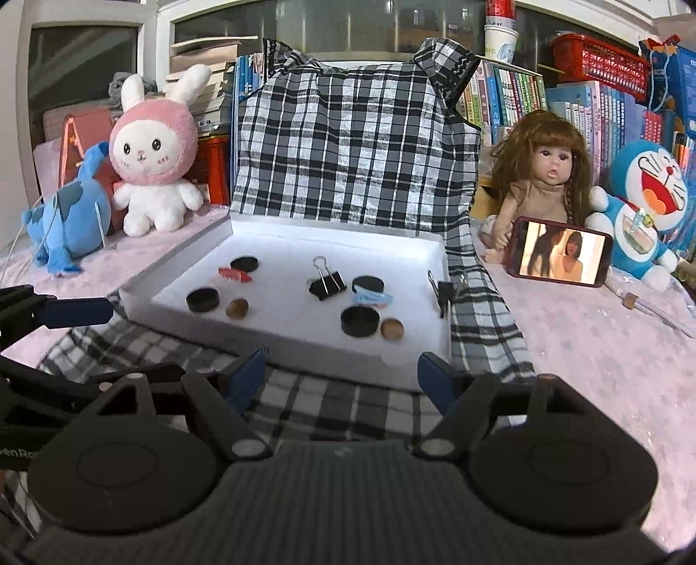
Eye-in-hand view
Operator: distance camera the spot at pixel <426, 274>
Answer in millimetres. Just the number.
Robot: 370
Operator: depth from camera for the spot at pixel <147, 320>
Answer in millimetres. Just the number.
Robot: 268
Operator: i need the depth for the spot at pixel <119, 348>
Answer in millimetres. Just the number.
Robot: 243
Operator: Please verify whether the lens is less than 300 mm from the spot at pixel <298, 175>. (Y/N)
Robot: N
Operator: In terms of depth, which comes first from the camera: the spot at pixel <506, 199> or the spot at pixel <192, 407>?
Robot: spot at pixel <192, 407>
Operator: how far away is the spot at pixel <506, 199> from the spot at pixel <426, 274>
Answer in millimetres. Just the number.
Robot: 204
